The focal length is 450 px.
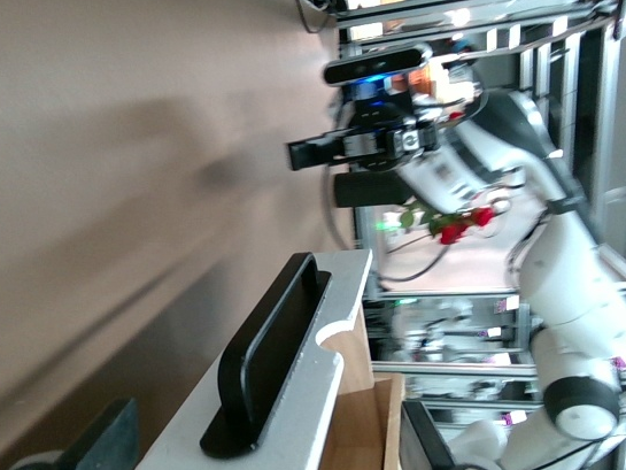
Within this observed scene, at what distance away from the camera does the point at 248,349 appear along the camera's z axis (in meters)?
0.189

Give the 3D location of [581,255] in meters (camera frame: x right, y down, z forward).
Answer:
(0.344, 0.027, 0.577)

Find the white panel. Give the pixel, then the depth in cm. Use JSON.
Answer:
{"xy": [273, 455], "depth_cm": 16.5}

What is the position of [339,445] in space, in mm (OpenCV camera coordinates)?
(28, 227, 476)

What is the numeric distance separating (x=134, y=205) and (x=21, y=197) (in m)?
0.112

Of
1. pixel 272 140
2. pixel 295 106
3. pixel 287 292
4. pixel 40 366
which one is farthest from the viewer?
pixel 295 106

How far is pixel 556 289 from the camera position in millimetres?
589

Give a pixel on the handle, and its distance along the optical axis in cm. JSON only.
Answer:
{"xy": [267, 356], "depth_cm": 21.7}

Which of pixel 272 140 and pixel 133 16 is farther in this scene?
pixel 272 140

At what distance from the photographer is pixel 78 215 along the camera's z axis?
0.310 m

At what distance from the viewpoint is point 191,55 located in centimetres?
48.4

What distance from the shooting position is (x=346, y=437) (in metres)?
0.475

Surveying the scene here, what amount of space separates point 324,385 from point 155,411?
9.83 inches

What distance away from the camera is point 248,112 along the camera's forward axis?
641mm

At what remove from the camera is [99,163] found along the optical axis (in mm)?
332

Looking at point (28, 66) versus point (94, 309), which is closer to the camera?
point (28, 66)

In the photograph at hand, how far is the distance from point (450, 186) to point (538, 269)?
8.12 inches

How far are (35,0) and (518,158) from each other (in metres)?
0.467

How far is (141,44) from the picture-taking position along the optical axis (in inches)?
15.49
